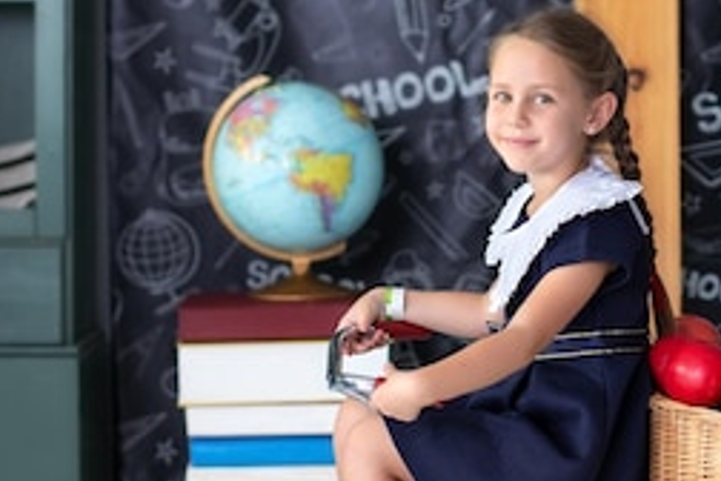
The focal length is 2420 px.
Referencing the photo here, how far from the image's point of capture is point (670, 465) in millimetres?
3373

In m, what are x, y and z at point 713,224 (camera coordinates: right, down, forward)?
(0.81, -0.04, 5.52)

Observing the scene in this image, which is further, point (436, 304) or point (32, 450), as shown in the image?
point (32, 450)

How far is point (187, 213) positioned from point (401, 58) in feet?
1.98

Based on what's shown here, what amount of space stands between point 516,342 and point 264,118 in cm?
177

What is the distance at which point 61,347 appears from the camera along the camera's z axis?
5186 millimetres

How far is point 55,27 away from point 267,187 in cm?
57

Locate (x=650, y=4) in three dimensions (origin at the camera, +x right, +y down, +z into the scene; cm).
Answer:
(66, -53, 545)

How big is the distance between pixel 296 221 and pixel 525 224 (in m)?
1.57

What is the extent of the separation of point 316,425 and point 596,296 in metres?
1.62

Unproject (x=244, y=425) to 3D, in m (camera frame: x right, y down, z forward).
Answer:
(-0.24, 0.38, 5.07)

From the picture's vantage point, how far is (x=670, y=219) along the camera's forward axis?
545 centimetres

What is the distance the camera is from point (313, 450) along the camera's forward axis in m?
5.07

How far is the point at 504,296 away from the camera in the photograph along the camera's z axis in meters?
3.58

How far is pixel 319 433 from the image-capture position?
5069 mm

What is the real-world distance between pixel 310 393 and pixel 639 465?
66.4 inches

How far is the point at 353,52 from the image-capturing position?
5535mm

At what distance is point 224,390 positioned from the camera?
16.6 feet

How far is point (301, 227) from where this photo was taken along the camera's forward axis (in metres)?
5.13

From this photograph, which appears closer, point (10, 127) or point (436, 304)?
point (436, 304)

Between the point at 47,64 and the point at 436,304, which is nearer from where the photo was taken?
the point at 436,304
